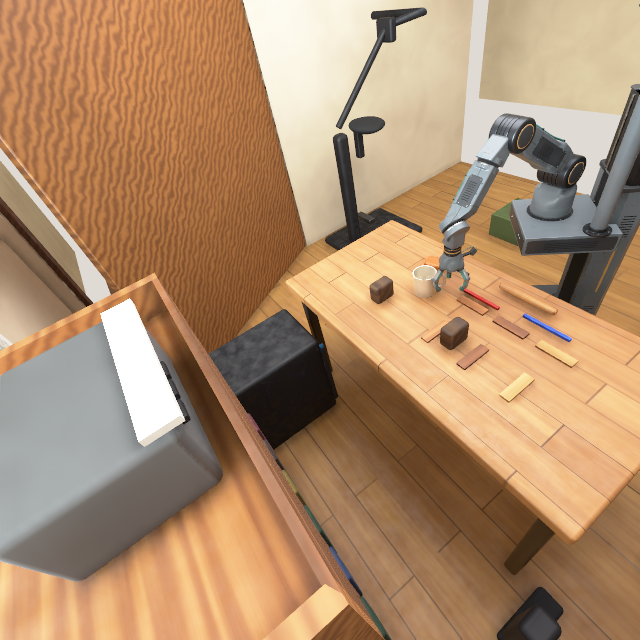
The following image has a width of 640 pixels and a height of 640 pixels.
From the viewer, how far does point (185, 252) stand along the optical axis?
6.582 feet

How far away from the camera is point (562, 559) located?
1.347 meters

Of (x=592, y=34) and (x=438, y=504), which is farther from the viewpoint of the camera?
(x=592, y=34)

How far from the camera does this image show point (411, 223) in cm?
300.1

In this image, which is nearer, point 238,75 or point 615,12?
point 238,75

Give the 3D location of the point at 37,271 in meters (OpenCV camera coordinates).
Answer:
(-1.688, -0.290, 2.138)

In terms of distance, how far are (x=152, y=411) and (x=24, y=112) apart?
55.24 inches

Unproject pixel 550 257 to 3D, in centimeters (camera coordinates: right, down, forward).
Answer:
(159.9, -43.4, 248.1)

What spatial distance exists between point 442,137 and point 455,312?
2763mm

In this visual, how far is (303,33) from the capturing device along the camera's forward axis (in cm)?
228.0

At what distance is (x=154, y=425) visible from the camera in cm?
48.5

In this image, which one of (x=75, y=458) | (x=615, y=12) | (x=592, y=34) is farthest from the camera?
(x=592, y=34)

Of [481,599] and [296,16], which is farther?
[296,16]

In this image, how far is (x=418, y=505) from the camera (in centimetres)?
156.9

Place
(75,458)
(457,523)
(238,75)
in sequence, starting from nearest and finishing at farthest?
1. (75,458)
2. (457,523)
3. (238,75)

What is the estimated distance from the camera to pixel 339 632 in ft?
1.449

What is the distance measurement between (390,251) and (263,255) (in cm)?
123.1

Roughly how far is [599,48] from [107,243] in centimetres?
490.3

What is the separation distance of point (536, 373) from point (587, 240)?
60.0cm

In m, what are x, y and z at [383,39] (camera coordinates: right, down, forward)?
(0.391, -1.727, 2.202)

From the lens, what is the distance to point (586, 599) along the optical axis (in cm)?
125.9

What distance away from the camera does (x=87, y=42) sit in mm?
1394

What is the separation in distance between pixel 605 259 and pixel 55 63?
2240mm
